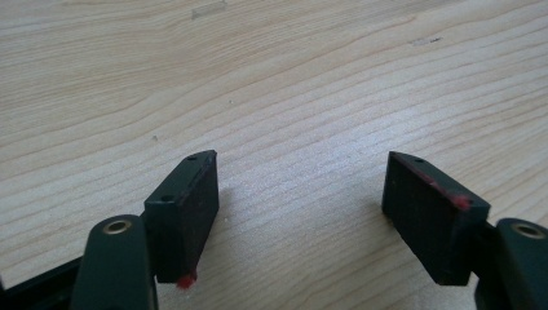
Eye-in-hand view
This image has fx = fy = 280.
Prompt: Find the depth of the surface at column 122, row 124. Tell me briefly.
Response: Depth: 126 mm.

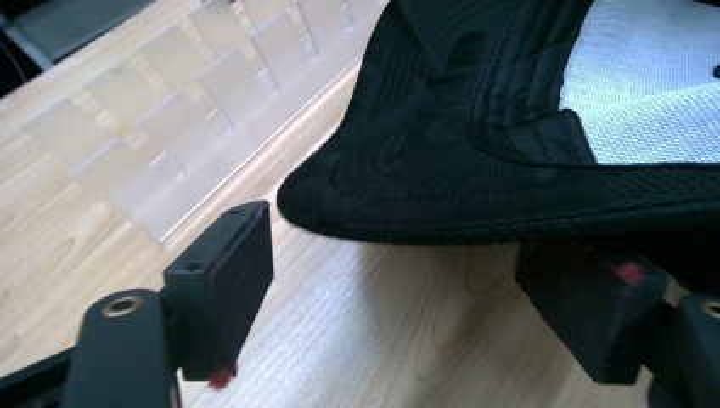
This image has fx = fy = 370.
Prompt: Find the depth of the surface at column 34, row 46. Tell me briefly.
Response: Depth: 1256 mm.

